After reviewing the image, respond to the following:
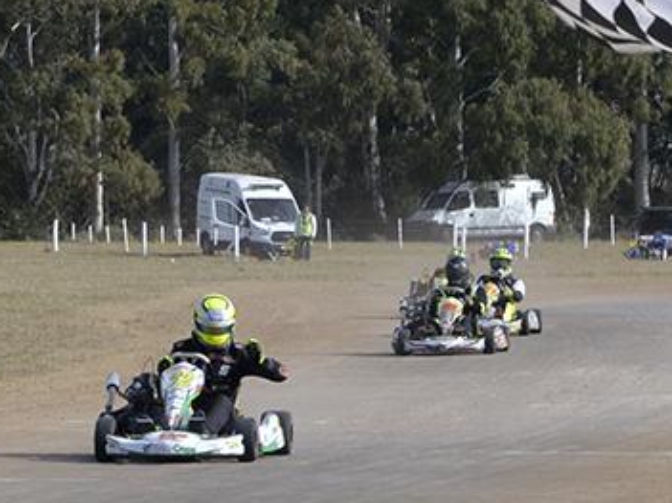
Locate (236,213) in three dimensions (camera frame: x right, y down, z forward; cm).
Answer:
(-264, -102, 6516)

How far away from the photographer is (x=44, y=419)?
21.5m

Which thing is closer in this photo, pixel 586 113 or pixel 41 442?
pixel 41 442

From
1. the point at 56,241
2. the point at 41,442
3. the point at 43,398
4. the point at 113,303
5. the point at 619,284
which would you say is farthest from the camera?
the point at 56,241

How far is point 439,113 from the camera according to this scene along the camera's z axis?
255 feet

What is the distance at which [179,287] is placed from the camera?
46.4 meters

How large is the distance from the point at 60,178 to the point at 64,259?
1640 cm

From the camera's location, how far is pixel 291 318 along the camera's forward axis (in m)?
37.8

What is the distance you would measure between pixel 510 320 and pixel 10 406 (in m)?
10.1

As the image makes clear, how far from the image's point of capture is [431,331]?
29.5m

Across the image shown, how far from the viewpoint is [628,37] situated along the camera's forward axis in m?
5.95

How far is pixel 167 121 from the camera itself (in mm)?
77325

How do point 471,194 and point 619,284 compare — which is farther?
point 471,194

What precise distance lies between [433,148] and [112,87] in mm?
10230

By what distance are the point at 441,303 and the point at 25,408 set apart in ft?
25.6

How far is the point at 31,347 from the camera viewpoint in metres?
31.1

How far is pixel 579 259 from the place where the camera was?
61.9 metres

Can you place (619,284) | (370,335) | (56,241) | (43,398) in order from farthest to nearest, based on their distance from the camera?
(56,241) → (619,284) → (370,335) → (43,398)

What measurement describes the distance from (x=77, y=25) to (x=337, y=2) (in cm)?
837

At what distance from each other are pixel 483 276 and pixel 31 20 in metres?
44.7

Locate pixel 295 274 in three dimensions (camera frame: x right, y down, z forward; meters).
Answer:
(-0.85, 0.49, 52.04)

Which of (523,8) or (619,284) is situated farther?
(523,8)

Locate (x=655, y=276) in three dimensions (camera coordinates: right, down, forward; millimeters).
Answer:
(6877, 539, 52385)
